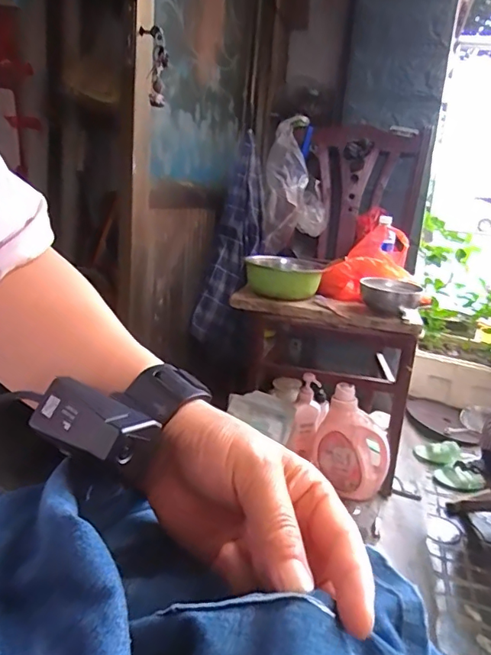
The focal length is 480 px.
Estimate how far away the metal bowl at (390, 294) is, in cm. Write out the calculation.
Edges: (359, 287), (421, 297)
Physical size ≈ 14.8 cm
Size in the image = √((421 - 359)² + (297 - 287)²) = 63 px
Depth = focal length · physical size / size in the image = 480 · 14.8 / 63 = 112.8 cm
